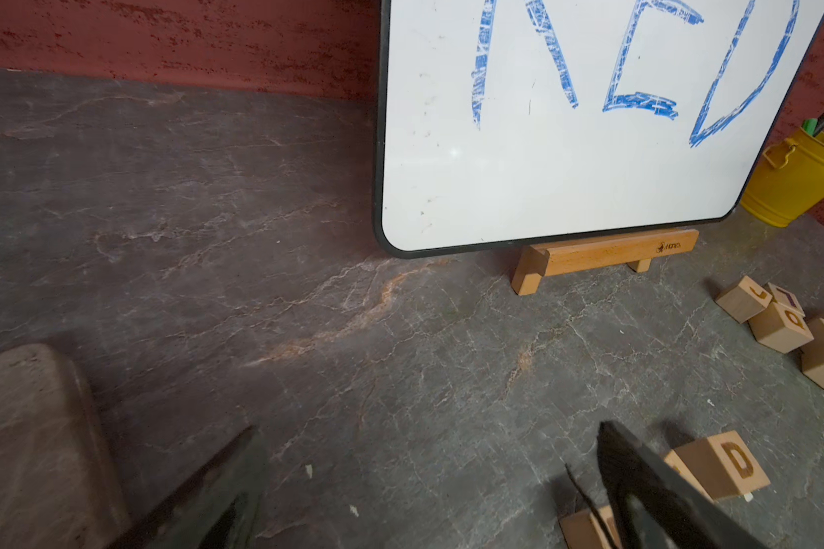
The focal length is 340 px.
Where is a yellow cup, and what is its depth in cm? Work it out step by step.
Location: (801, 171)
Opposite edges: (784, 140), (820, 199)
Size in the image = sqrt((820 - 784)^2 + (199 - 140)^2) = 69 px
Physical size: about 9.7 cm
Depth = focal length * physical size / size in the image = 340 * 9.7 / 69 = 47.8 cm
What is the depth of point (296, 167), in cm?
31.2
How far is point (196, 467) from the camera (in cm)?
16.0
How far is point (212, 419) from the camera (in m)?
0.173
